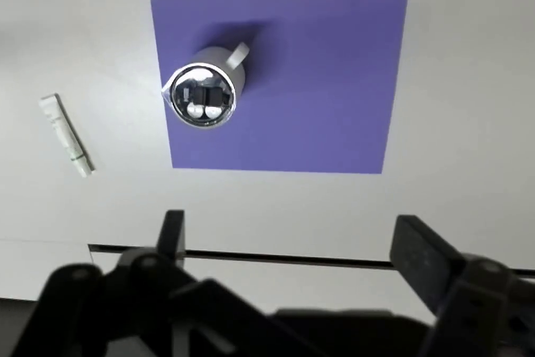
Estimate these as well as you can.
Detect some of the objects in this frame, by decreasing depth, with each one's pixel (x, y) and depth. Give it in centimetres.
white tube: [50, 105]; 62.6 cm
white pitcher: [205, 92]; 48.5 cm

